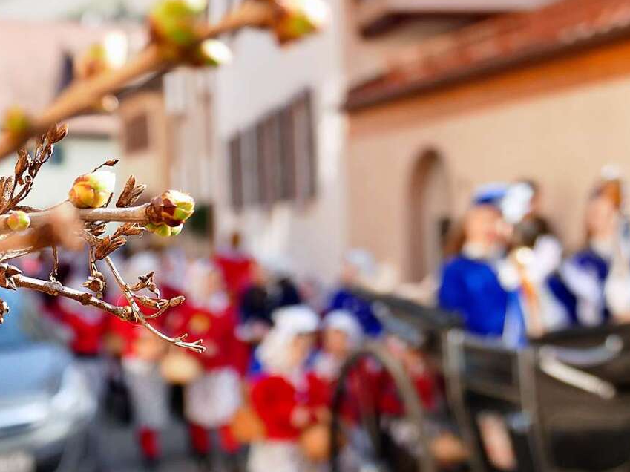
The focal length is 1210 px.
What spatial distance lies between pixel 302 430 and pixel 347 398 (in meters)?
0.39

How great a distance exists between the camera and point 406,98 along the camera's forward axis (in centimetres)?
957

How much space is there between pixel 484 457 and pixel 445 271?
3.13 ft

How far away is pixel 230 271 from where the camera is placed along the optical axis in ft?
35.9

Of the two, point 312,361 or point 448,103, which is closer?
point 312,361

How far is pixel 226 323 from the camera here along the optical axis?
7.99m

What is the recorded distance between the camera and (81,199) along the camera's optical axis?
1.96 feet

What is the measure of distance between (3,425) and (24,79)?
352cm

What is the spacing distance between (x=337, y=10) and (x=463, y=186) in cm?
339

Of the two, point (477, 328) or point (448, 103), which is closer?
point (477, 328)

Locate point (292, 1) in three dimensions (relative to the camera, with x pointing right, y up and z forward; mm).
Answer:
(-9, 94, 481)

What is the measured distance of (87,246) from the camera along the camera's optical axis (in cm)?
81

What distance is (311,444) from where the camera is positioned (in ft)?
18.6

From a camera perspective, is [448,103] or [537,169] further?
[448,103]

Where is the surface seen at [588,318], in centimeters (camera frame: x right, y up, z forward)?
(113, -34, 503)

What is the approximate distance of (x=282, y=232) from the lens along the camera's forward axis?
1464 cm

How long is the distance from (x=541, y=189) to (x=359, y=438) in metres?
2.30

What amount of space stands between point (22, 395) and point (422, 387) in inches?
88.9

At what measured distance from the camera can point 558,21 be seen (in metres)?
7.43

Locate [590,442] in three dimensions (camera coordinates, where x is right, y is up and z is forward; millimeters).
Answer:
(851, -639, 3764)

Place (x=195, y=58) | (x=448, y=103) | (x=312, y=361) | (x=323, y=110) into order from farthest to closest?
(x=323, y=110) → (x=448, y=103) → (x=312, y=361) → (x=195, y=58)

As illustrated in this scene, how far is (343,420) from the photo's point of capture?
5.49m

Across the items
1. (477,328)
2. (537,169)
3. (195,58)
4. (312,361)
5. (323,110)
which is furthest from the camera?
(323,110)
